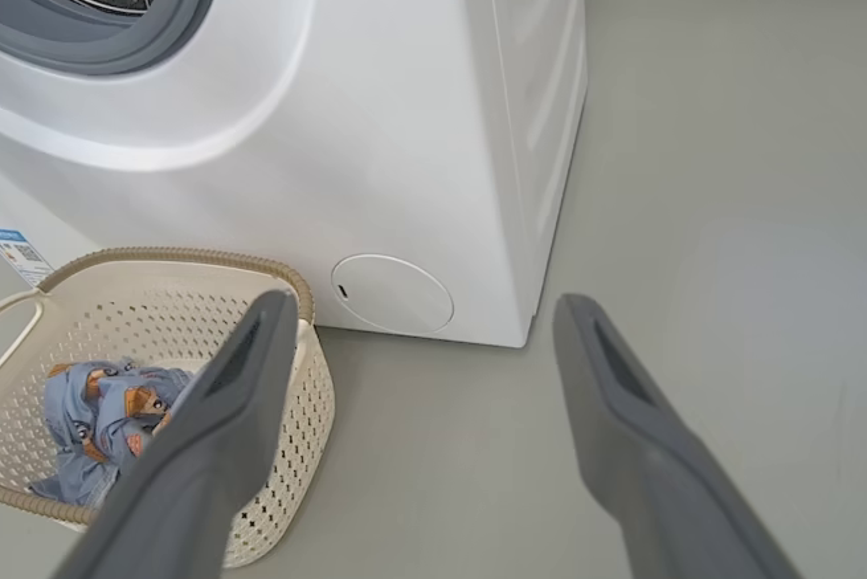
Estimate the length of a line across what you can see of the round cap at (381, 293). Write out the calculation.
True size ≈ 10.5 cm
Opposite edges: (331, 287), (453, 302)
Apparent size = √((453 - 331)² + (302 - 287)²) = 123 px
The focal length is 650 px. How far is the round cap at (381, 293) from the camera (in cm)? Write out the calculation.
Distance = focal length · true size / apparent size = 650 · 10.5 / 123 = 55.5 cm
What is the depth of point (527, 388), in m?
0.526
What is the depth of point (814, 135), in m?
0.658
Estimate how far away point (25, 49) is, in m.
0.481
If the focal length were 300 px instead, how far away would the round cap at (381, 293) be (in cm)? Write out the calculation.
Distance = focal length · true size / apparent size = 300 · 10.5 / 123 = 25.6 cm
